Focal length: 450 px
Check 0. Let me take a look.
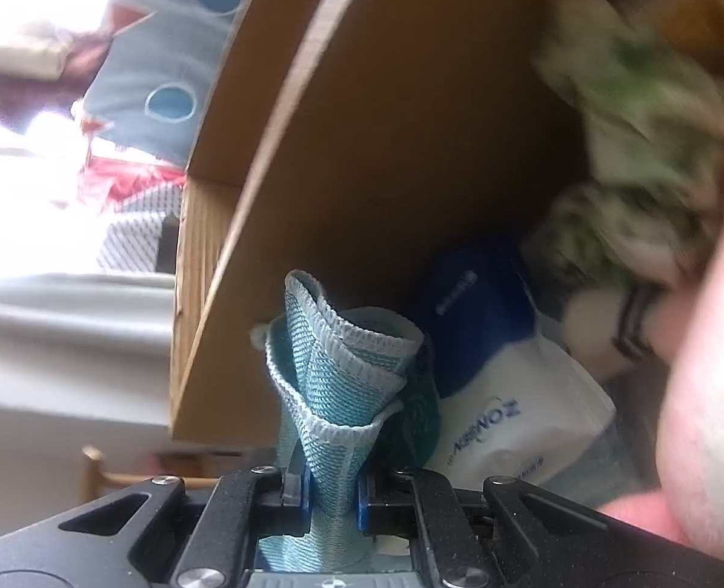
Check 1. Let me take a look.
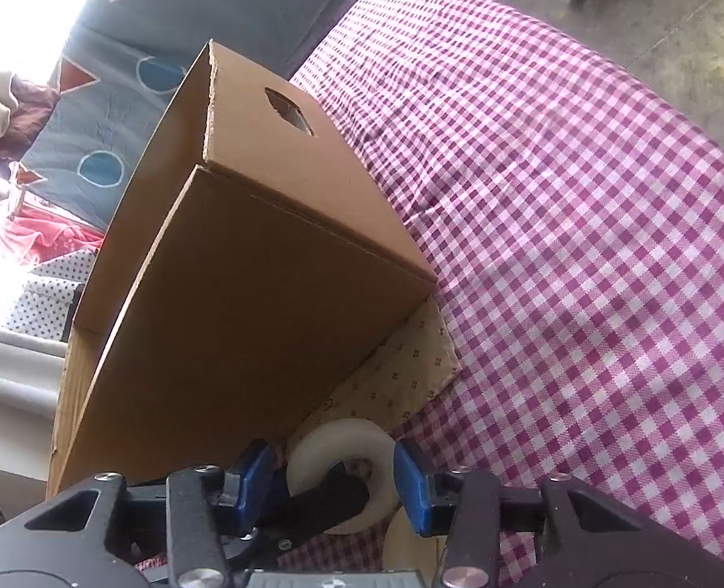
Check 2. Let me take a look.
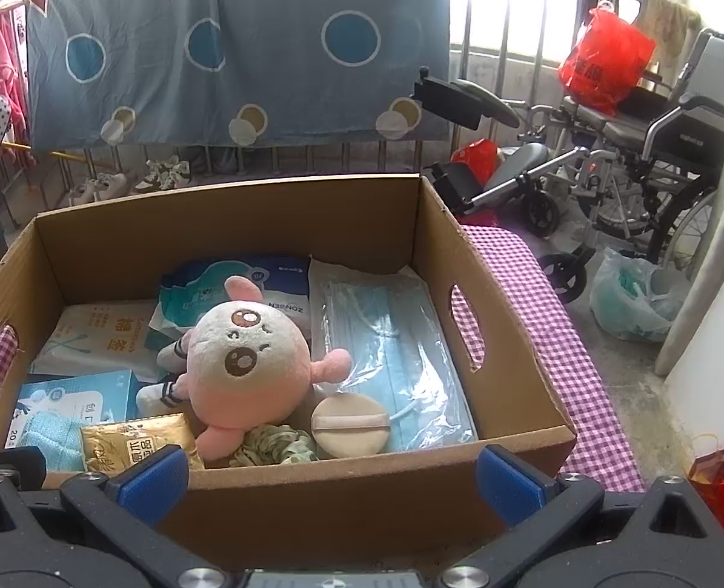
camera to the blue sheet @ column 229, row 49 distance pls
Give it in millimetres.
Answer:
about 1421mm
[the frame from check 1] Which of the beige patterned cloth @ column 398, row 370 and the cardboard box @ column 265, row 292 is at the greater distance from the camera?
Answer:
the beige patterned cloth
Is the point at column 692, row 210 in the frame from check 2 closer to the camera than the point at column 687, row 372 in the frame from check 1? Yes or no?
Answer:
no
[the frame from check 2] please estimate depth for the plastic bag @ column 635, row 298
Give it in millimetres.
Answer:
about 1023mm
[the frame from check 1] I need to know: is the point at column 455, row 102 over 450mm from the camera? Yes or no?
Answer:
no
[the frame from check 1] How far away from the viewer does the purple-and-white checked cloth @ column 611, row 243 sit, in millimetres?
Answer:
about 147mm
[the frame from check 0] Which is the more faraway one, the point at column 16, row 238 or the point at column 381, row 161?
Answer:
the point at column 16, row 238
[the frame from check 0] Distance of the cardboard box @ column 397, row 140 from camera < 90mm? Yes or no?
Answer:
no
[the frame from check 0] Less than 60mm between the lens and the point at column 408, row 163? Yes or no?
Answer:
no
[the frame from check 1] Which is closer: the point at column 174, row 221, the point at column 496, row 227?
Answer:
the point at column 174, row 221
